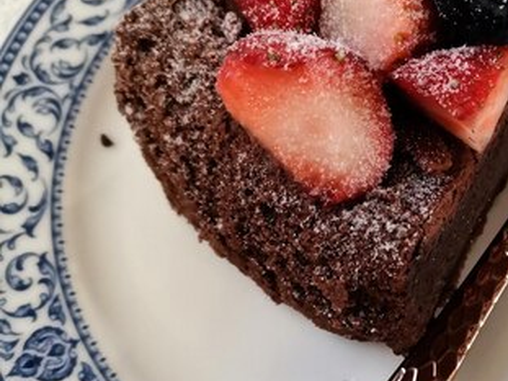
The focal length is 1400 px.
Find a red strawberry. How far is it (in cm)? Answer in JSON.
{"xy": [311, 110], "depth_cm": 24.8}
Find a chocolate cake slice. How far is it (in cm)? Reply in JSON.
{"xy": [276, 215], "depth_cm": 26.2}
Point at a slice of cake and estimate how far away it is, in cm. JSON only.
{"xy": [378, 76], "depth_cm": 25.7}
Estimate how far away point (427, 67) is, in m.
0.25
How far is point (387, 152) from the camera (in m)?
0.25
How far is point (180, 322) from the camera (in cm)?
28.0
